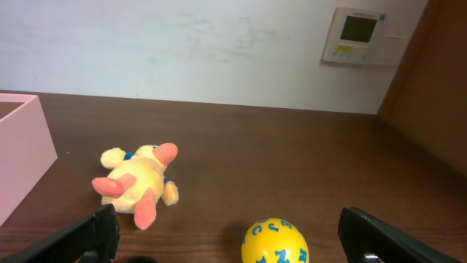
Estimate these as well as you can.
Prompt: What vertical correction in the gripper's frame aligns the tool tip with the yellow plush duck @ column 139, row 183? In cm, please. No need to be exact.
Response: down: 9

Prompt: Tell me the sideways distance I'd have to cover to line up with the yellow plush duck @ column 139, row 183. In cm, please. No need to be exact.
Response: left: 11

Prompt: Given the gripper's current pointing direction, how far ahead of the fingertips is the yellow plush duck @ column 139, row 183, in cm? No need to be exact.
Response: 15

